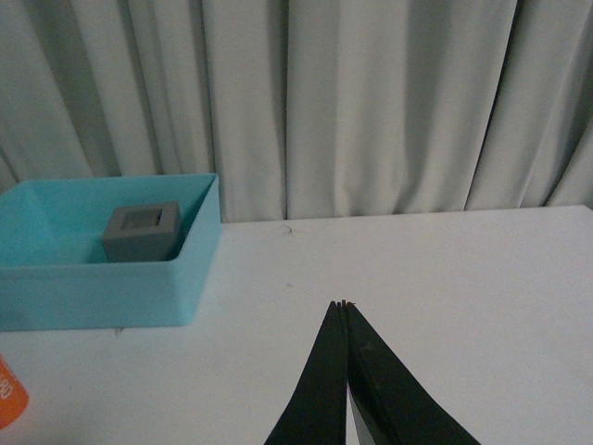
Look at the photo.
- Point x=172, y=145 is how far from the camera?
A: 1.198 metres B: 0.582 metres C: 0.283 metres D: 2.464 metres
- B
- What's the as-the-crow-flies distance from point x=13, y=264 to point x=178, y=60?
A: 0.135 metres B: 0.232 metres C: 0.397 metres
- C
- Distance of point x=228, y=251 from the lens?
A: 0.595 metres B: 1.442 metres C: 0.382 metres D: 0.926 metres
- A
- Check whether the distance from the camera to point x=178, y=60 exceeds 0.3 metres.
A: No B: Yes
- B
- Which has the larger distance to the camera, point x=577, y=426 or point x=209, y=79?
A: point x=209, y=79 B: point x=577, y=426
- A
- Compute the depth of point x=53, y=258 in camera coordinates.
A: 0.179 metres B: 0.325 metres C: 0.589 metres D: 1.070 metres
- C
